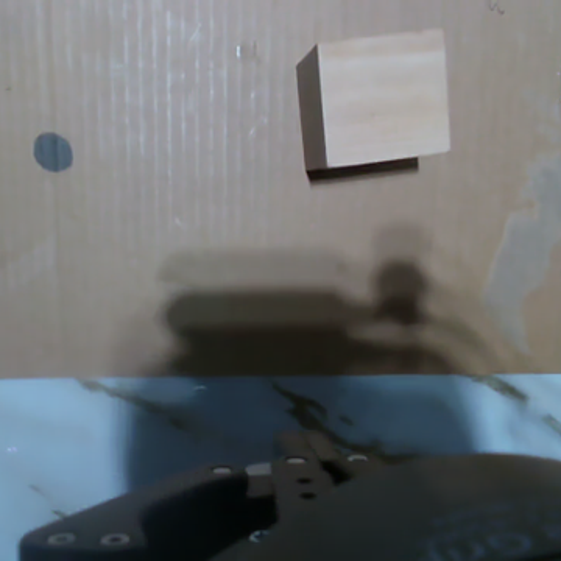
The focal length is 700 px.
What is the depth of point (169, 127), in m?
0.40
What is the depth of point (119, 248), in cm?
41.1
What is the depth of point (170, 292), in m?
0.41
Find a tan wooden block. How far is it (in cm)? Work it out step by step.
Position in the image: (371, 78)
Endpoints: (367, 37), (382, 161)
Size in the image = sqrt((382 - 367)^2 + (161 - 37)^2) = 125 px
Real size: about 5.9 cm
Depth = focal length * real size / size in the image = 700 * 5.9 / 125 = 33.0 cm
